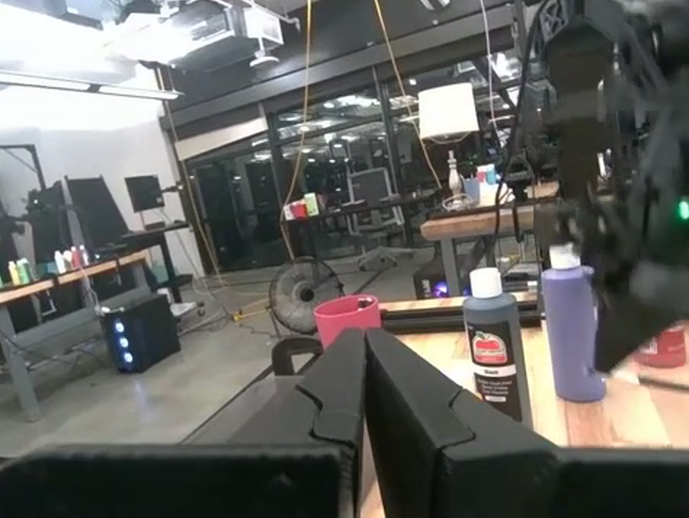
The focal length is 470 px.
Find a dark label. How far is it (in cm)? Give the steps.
Location: (490, 335)
Endpoints: (474, 375), (517, 368)
Apparent span = √((517 - 474)² + (375 - 368)²) = 44 px
True span ≈ 3.9 cm
Depth = focal length · true span / apparent span = 470 · 3.9 / 44 = 41.7 cm
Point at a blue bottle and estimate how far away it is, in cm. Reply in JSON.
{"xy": [564, 280], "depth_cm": 46.0}
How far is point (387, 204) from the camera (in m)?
3.76
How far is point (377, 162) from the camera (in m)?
4.80
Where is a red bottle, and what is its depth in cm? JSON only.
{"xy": [662, 352], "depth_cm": 51.0}
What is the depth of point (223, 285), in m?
5.36
